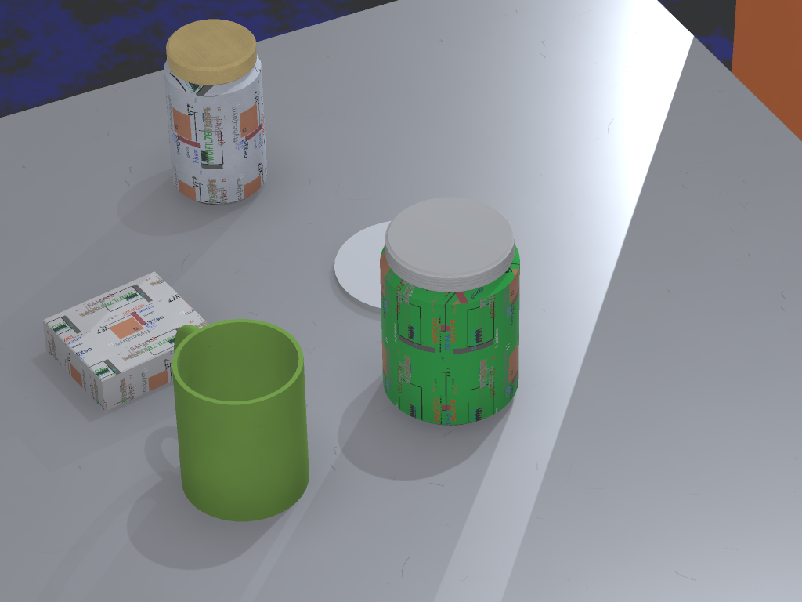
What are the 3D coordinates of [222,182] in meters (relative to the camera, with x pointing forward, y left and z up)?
(2.121, 0.123, 0.081)

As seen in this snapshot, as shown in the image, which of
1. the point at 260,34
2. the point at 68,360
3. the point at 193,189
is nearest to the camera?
the point at 68,360

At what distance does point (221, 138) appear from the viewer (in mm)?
2097

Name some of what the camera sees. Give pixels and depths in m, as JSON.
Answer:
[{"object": "jar", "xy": [215, 112], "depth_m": 2.083}, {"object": "mug", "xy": [244, 437], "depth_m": 1.852}]

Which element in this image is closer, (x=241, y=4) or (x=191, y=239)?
(x=191, y=239)

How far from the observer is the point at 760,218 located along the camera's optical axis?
212.0cm

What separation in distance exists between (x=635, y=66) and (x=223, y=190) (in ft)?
1.107

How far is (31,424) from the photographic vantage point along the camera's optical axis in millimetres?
1968

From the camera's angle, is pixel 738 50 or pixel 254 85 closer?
pixel 254 85

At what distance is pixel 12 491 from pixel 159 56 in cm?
178.1

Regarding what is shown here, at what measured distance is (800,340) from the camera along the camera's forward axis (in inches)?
79.50

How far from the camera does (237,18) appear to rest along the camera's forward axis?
12.176 ft

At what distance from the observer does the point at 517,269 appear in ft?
6.280

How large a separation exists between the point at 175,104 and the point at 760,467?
1.557 ft

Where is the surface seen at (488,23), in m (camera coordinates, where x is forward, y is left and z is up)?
(2.306, -0.065, 0.207)

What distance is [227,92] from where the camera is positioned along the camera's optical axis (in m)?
2.076

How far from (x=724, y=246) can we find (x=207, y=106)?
363mm

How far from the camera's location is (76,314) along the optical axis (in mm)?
2009
